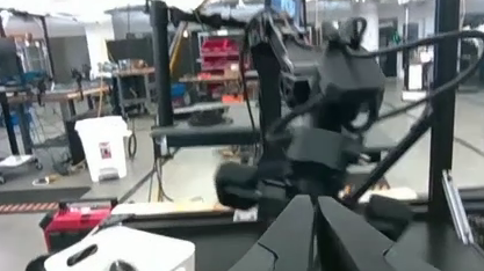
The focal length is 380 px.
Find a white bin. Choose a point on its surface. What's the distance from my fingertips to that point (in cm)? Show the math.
Where the fingertips would meet: at (314, 211), depth ≈ 11.0 cm
White bin: at (102, 131), depth ≈ 352.2 cm
Ahead = object depth - fingertip depth = 352.2 - 11.0 = 341.2 cm
Right of the fingertips ≈ -167.4 cm
Down from the fingertips ≈ -15.6 cm
Straight-line distance = √(ahead² + right² + down²) = √(341.2² + (-167.4)² + (-15.6)²) = 380.4 cm
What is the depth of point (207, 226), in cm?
80.3
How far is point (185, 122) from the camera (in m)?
1.241
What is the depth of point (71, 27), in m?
4.817
